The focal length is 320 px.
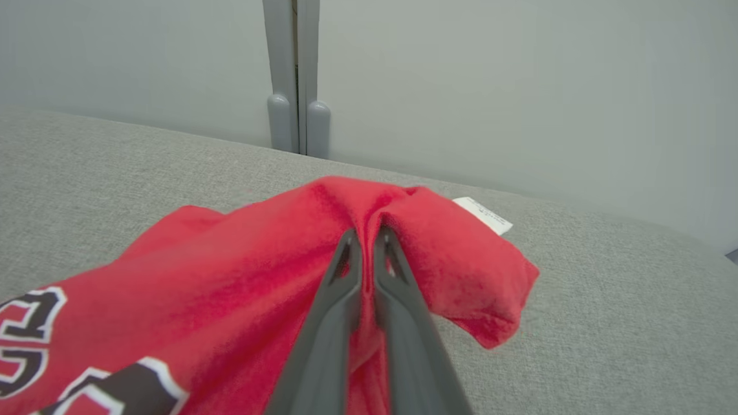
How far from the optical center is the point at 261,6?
1.397 feet

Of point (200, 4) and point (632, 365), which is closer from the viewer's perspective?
point (632, 365)

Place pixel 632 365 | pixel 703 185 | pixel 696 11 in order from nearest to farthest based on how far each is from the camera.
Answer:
pixel 632 365, pixel 696 11, pixel 703 185

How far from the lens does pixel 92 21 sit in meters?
0.462

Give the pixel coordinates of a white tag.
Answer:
[484, 215]

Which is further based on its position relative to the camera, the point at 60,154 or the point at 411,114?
the point at 411,114

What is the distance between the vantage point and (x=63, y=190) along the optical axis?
0.213 metres

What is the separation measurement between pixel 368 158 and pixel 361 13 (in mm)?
251

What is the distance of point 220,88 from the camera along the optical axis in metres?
0.533

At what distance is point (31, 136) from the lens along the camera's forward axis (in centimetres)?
24.5

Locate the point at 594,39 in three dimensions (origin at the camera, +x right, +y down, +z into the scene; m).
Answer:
(0.286, -0.214, 0.409)

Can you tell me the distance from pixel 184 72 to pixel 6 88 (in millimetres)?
433

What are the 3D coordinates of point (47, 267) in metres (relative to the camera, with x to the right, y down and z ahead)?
(-0.192, 0.036, 0.175)

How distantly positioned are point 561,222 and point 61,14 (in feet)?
2.439

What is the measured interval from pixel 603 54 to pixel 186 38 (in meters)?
0.589

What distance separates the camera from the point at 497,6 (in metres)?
0.394

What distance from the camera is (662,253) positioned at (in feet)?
0.950

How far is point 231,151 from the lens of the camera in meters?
0.278
